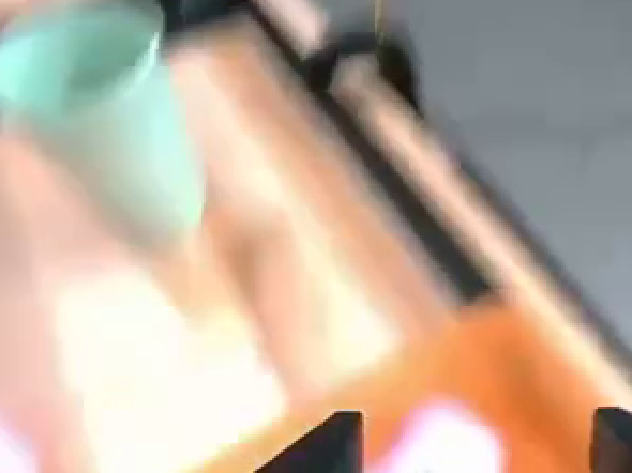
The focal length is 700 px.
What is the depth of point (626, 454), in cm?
9.0
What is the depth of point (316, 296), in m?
0.359
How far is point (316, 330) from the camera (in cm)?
34.7
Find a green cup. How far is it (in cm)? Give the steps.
Location: (73, 71)
Endpoints: (57, 7), (113, 219)
Span in pixels = √((113 − 57)² + (219 − 7)²) = 219 px
True span ≈ 10.3 cm
Distance = focal length × true span / span in pixels = 700 × 10.3 / 219 = 32.9 cm
